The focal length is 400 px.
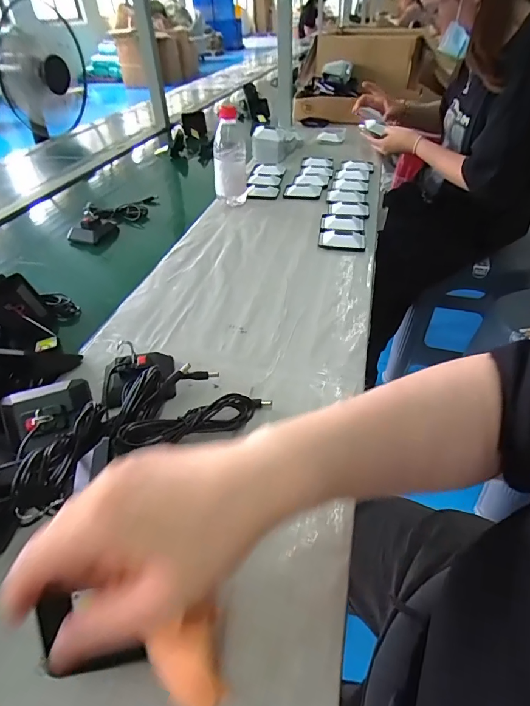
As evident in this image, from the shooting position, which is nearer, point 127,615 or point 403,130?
point 127,615

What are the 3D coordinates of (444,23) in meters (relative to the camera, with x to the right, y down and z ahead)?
(0.427, -0.783, 0.954)

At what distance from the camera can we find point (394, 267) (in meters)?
1.205

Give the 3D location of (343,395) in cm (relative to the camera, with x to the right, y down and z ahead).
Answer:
(8.4, 4.5, 43.2)

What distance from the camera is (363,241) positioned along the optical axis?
70.1 centimetres

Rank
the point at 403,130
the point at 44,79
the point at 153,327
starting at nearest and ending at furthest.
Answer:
the point at 153,327 < the point at 403,130 < the point at 44,79

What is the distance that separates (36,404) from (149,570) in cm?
25.1

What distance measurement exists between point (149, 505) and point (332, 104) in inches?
58.86

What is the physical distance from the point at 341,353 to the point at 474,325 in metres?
1.323

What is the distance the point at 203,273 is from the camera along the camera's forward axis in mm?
633

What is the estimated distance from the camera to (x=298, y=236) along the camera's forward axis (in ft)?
2.373

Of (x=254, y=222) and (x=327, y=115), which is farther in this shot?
(x=327, y=115)

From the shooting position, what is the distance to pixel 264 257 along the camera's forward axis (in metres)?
0.671

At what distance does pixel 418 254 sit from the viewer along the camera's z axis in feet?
3.819

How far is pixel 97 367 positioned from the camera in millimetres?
473

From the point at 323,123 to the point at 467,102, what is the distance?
54.5cm

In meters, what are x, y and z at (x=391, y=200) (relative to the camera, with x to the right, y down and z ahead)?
(0.371, -0.445, 1.175)

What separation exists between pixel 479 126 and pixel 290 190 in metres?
0.502

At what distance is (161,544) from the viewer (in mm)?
173

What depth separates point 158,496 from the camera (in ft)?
0.604

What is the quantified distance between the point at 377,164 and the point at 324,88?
0.557 m

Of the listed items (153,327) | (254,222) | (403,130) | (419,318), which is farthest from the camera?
(419,318)
